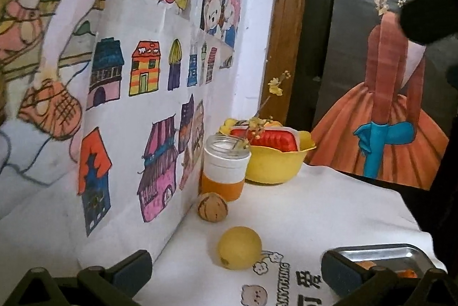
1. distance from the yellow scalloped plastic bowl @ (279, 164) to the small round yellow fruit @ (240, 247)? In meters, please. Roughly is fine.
0.24
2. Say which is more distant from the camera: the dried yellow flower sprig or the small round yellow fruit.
dried yellow flower sprig
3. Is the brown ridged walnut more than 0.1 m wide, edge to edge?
No.
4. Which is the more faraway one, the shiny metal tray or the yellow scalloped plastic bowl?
yellow scalloped plastic bowl
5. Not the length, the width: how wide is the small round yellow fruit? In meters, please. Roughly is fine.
0.06
